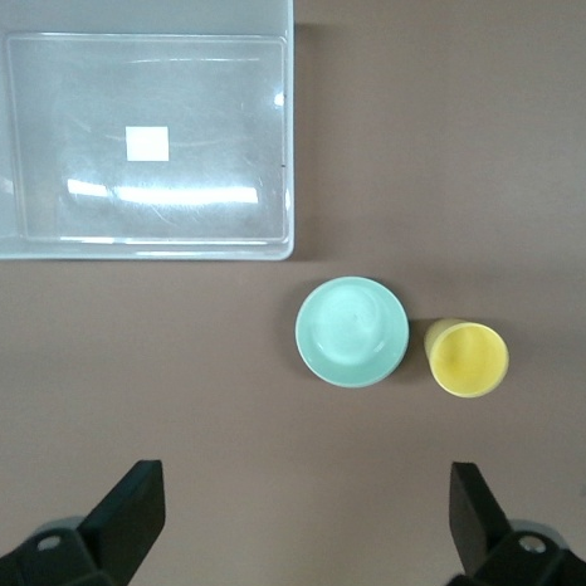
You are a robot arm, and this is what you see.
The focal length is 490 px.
(1) Sideways distance, fingertips to the bowl located at (351, 332)? I need it in inches. A rough figure will do.
Solution: right: 1in
(2) Need depth of the bowl located at (351, 332) from the camera. I need it in inches. A rough figure will do.
Solution: 22in
(3) How far forward is the cup located at (469, 356), measured from the fingertips along where the gripper points? I need it in inches. A rough figure will do.
Solution: 14in
(4) Gripper needs to go left or right to reach the cup located at (469, 356)?
Solution: right
